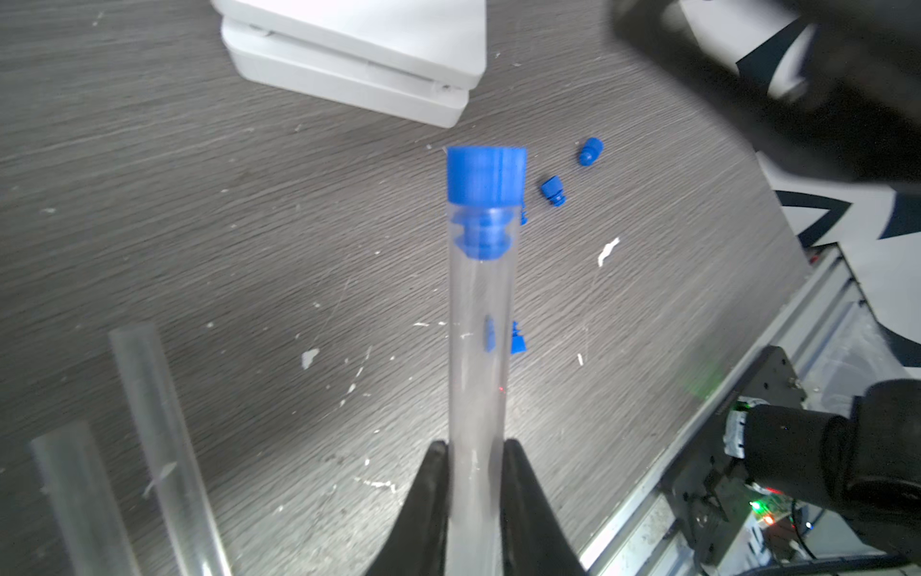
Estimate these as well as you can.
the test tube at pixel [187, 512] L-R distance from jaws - left 0.128 m
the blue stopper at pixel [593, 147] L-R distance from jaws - right 0.113 m
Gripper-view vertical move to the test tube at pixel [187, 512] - down
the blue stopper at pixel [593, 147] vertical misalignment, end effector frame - up 0.058 m
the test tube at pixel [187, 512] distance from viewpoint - 0.148 m
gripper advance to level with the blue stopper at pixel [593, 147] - 0.238 m
